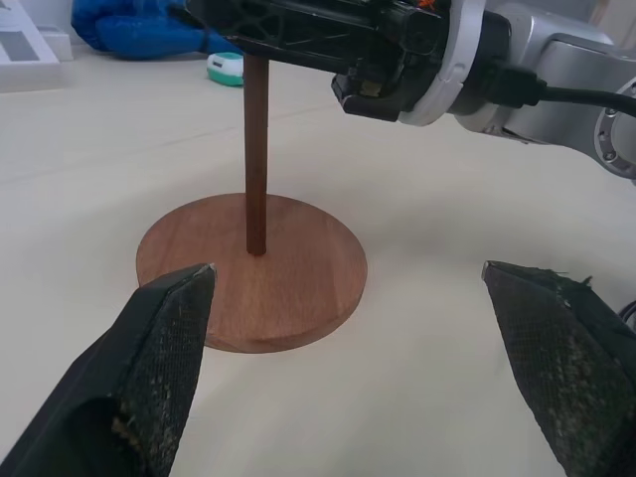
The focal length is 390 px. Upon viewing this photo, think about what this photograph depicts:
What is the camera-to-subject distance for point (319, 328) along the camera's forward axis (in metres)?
0.199

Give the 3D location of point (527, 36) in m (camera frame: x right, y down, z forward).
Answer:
(0.090, -0.089, 0.167)

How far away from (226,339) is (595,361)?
0.502ft

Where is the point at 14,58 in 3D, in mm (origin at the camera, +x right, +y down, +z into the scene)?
(-316, -192, 404)

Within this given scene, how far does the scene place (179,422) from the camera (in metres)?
0.074

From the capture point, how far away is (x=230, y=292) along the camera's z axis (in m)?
0.207

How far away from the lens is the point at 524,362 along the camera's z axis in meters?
0.084

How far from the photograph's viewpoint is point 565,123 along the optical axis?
0.193 meters

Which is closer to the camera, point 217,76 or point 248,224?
point 248,224

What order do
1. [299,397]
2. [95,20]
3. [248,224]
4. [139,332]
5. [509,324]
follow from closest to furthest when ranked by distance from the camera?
1. [139,332]
2. [509,324]
3. [299,397]
4. [248,224]
5. [95,20]

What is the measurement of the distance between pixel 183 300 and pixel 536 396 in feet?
0.244

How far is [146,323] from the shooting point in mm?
66

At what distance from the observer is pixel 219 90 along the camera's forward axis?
50.7 cm

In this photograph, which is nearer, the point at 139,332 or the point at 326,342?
the point at 139,332

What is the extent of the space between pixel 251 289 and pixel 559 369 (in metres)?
0.162

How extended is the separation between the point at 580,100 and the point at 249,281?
0.178 m

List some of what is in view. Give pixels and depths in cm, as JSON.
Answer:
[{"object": "wooden pole", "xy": [256, 160], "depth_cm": 18.8}]

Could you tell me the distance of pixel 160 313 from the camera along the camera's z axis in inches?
2.73
